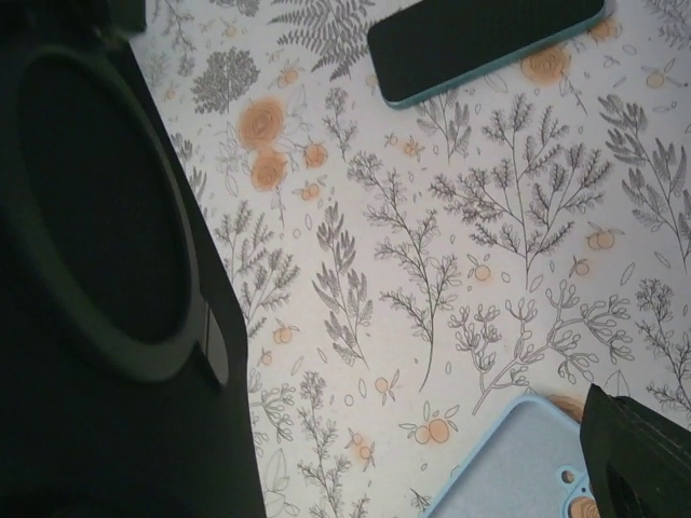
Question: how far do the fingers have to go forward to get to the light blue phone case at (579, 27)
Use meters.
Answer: The forward offset of the light blue phone case at (579, 27) from the gripper's fingertips along the gripper's pointing direction is 0.247m.

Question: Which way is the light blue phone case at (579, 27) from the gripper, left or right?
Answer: To bring the tool in line with the light blue phone case at (579, 27), nudge it right.

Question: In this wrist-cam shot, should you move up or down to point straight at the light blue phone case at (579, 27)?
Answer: As shown by the wrist cam, the gripper reaches the light blue phone case at (579, 27) in aim by moving up.

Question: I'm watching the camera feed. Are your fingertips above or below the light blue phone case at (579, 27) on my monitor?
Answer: In the picture, the fingertips are below the light blue phone case at (579, 27).

